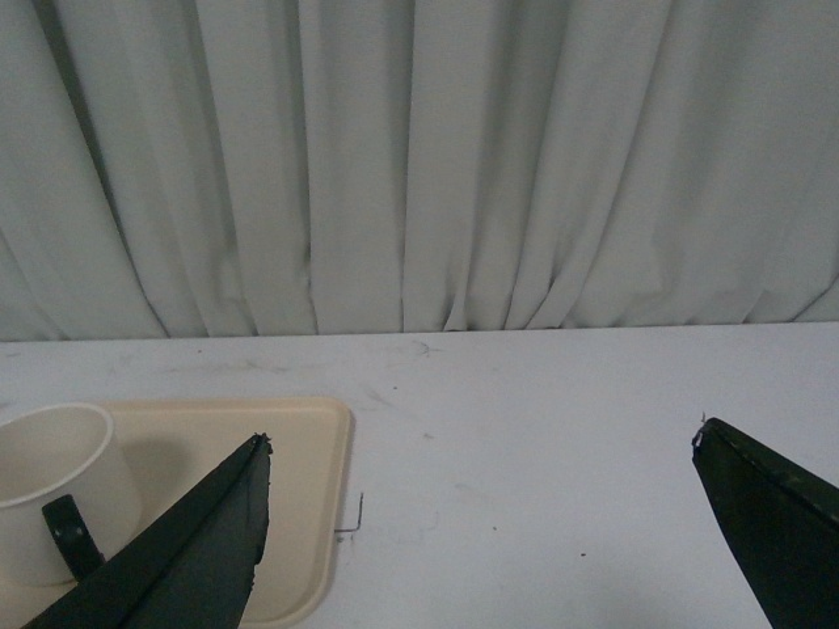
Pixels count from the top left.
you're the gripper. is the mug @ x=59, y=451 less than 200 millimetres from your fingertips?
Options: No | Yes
No
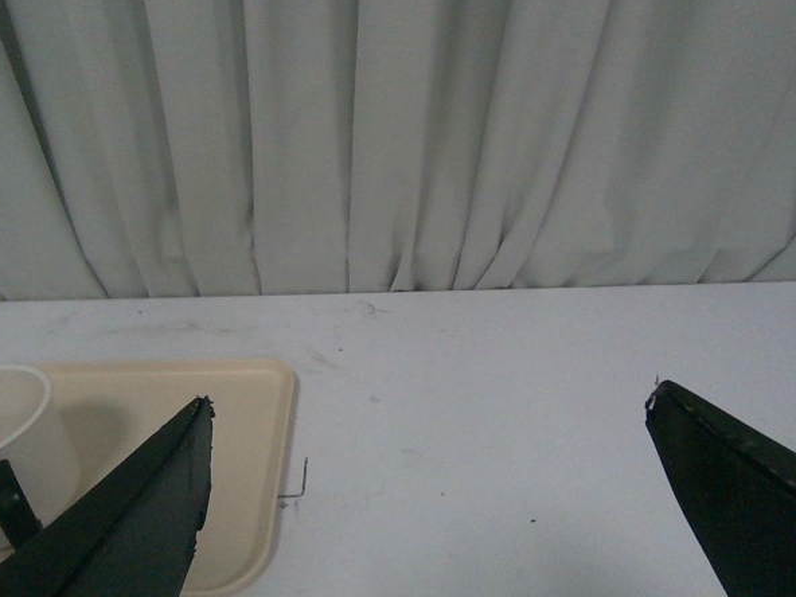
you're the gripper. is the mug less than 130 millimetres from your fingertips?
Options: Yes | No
No
